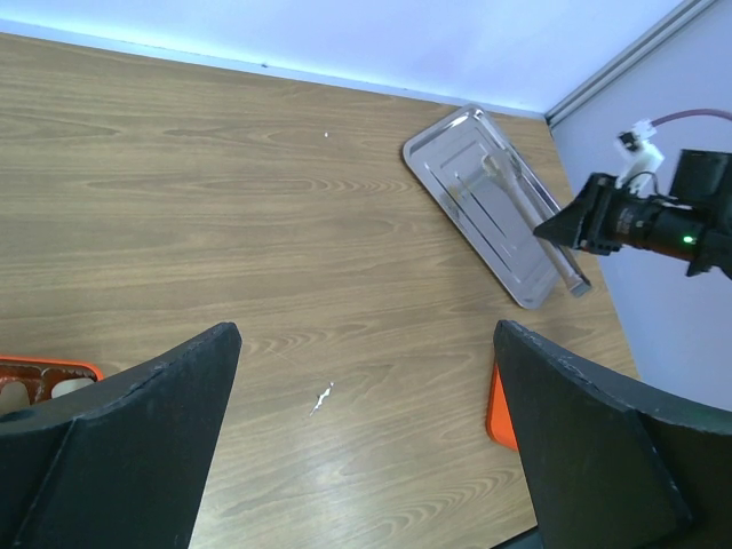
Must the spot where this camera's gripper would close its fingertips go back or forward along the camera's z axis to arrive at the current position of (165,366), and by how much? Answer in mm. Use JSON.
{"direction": "back", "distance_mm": 46}

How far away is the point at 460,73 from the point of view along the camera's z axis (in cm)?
79.2

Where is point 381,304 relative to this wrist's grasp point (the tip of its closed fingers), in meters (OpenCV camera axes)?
(0.017, 0.019, 0.459)

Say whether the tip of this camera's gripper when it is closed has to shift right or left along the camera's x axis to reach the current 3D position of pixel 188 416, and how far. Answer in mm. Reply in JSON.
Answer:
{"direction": "left", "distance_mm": 43}

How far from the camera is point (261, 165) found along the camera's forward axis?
23.49 inches

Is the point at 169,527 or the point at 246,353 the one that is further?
the point at 246,353

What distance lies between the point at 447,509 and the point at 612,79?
0.844 m

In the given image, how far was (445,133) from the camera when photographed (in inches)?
30.91

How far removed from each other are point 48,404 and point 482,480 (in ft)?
1.967

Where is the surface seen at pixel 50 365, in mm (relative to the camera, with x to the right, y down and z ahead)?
(-274, 75, 379)

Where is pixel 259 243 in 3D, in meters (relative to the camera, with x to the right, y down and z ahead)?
(-0.138, -0.044, 0.557)

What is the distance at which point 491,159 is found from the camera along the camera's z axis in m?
0.819

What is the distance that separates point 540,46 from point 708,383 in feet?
2.164

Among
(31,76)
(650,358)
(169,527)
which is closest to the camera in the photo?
(169,527)

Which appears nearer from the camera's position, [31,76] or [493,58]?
[31,76]

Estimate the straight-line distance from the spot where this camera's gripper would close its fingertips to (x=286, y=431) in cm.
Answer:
39.1

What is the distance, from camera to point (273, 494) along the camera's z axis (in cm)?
46.9

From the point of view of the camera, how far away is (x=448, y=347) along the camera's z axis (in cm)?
63.8

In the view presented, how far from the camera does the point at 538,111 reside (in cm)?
97.1

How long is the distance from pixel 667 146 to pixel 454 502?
72.2 centimetres

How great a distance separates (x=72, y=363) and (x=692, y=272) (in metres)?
0.619

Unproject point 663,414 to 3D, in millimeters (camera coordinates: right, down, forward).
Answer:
(46, 21, 69)

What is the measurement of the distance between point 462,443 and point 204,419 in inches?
21.10

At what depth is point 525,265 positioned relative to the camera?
76.4 cm

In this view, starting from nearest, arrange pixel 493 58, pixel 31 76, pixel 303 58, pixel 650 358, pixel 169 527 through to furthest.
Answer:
pixel 169 527 → pixel 31 76 → pixel 303 58 → pixel 493 58 → pixel 650 358

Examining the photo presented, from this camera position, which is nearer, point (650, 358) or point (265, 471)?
point (265, 471)

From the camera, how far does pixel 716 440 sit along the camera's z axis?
54 mm
